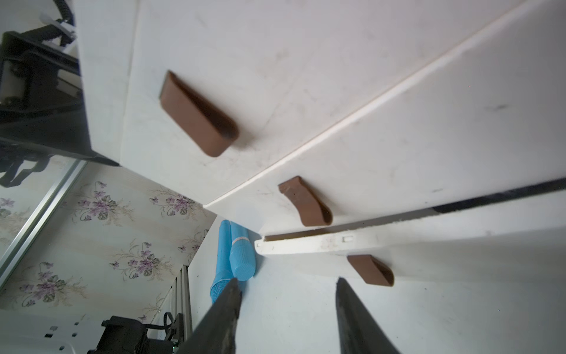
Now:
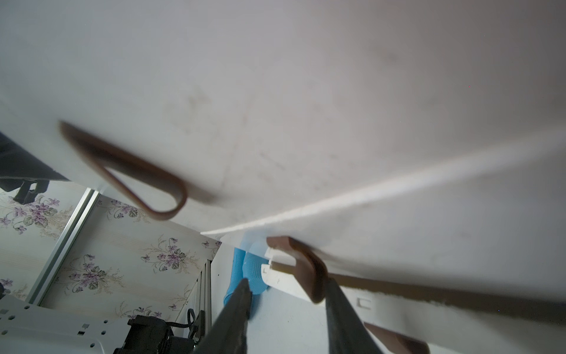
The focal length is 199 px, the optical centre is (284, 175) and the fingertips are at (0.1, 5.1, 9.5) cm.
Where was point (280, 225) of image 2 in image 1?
[297, 160]
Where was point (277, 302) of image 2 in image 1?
[265, 284]
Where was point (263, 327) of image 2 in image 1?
[252, 309]
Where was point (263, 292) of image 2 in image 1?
[250, 279]
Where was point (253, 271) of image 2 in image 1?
[241, 257]
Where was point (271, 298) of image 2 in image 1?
[258, 283]
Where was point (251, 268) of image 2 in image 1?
[239, 254]
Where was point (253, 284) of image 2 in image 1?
[241, 271]
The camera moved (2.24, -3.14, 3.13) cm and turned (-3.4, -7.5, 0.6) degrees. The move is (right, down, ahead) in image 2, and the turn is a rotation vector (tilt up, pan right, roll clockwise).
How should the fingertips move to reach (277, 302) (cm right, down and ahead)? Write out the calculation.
Same point in image 1: (265, 284)
Lens distortion: small
Without the rotation = (265, 284) rotated by (3.4, 7.5, -0.6) degrees = (292, 269)
Parallax in y = 269 − 302 = -33 px
Pixels from centre = 269 − 175 = 94 px
Depth = (focal length × move down − pixels from centre × move ahead) / parallax = (199 × (-3.14) − 94 × 3.13) / (-33) = (-624.86 − 294.22) / (-33) = -919.08 / (-33) = 27.9 cm
Right of the camera ≈ -1.0 cm
Down from the camera ≈ 16.7 cm
From the fingertips = (right, down, depth) − fingertips = (-1.0, 16.7, 27.9) − (0.1, 5.1, 9.5) = (-1.1, 11.6, 18.4) cm
Between the fingers? no
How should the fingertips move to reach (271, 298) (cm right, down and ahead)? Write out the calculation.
Same point in image 1: (258, 283)
Lens distortion: small
Without the rotation = (258, 283) rotated by (3.4, 7.5, -0.6) degrees = (286, 268)
Parallax in y = 268 − 298 = -30 px
Pixels from centre = 268 − 175 = 93 px
Depth = (focal length × move down − pixels from centre × move ahead) / parallax = (199 × (-3.14) − 93 × 3.13) / (-30) = (-624.86 − 291.09) / (-30) = -915.95 / (-30) = 30.5 cm
Right of the camera ≈ -2.1 cm
Down from the camera ≈ 17.6 cm
From the fingertips = (right, down, depth) − fingertips = (-2.1, 17.6, 30.5) − (0.1, 5.1, 9.5) = (-2.2, 12.5, 21.0) cm
Between the fingers? no
